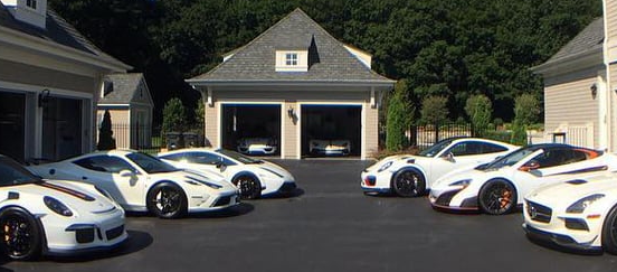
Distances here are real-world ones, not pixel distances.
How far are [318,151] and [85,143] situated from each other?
535 inches

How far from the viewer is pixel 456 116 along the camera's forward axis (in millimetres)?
53784

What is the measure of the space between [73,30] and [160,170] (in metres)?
9.09

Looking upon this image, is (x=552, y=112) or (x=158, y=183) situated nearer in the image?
(x=158, y=183)

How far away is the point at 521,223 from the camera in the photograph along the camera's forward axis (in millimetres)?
10047

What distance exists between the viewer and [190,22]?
182 feet

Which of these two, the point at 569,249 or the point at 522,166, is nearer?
the point at 569,249

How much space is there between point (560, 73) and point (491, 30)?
35724 mm

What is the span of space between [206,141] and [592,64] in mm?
15428

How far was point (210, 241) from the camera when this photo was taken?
8.90m

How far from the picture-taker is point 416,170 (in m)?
13.9

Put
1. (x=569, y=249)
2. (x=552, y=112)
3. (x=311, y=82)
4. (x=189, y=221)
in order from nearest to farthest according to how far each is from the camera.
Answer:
(x=569, y=249), (x=189, y=221), (x=552, y=112), (x=311, y=82)

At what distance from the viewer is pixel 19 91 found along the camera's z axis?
44.3 ft

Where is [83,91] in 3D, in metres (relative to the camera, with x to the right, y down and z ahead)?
(-5.86, -1.17, 16.47)

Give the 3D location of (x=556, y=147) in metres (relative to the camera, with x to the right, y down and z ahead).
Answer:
(4.51, 0.20, 11.60)

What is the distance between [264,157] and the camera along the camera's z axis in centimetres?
2778

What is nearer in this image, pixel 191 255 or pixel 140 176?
pixel 191 255

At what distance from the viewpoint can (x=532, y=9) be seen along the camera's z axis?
56.9 m

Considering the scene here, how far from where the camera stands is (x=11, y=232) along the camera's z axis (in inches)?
296

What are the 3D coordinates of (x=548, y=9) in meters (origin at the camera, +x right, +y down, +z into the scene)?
(21.96, -11.60, 57.80)

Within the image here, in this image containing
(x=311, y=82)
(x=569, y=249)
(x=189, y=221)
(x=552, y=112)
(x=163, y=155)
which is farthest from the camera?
(x=311, y=82)

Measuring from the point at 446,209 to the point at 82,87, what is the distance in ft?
32.9

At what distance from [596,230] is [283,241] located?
13.0 feet
